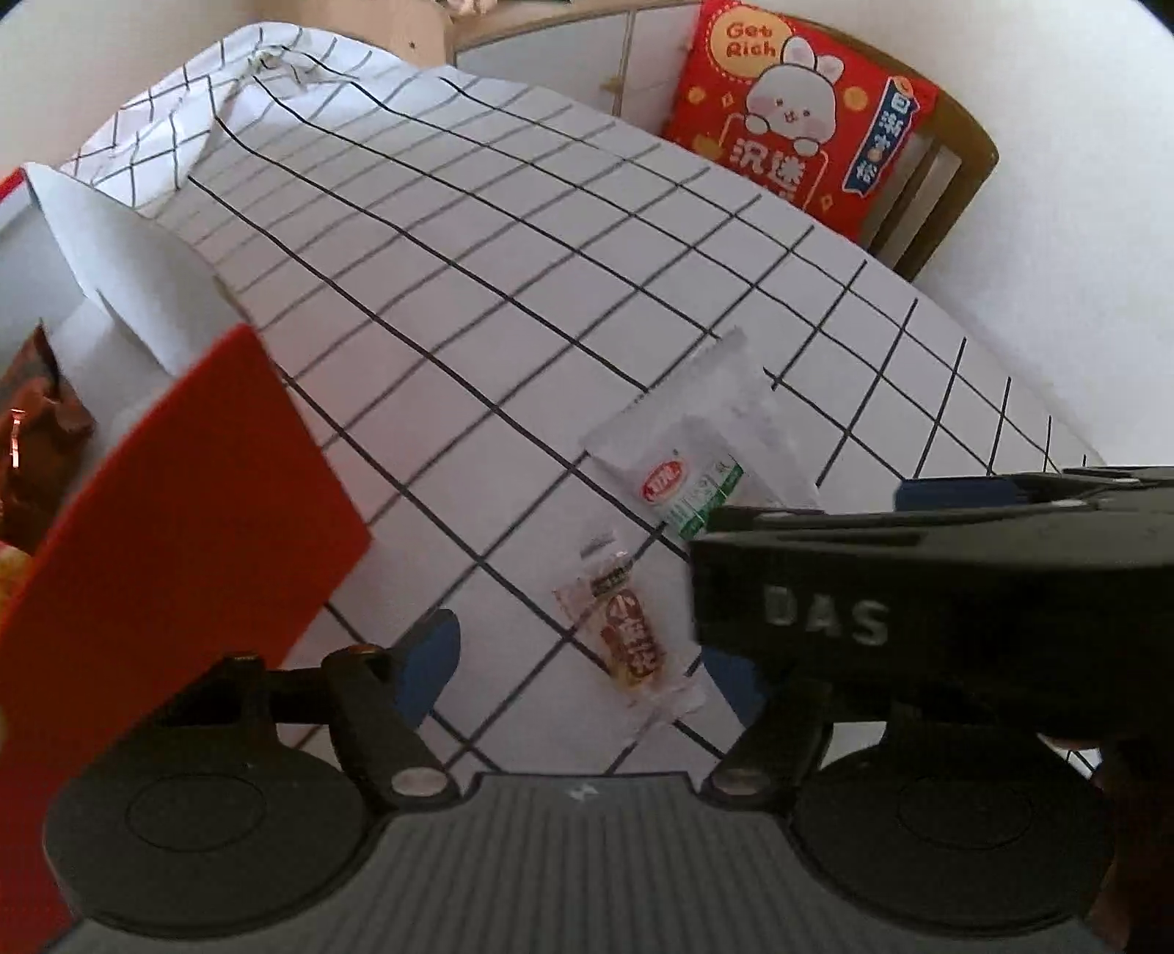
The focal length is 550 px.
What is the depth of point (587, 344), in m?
0.22
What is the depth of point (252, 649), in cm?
13.1
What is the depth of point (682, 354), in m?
0.22
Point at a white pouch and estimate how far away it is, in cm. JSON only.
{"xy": [703, 442], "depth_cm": 17.9}
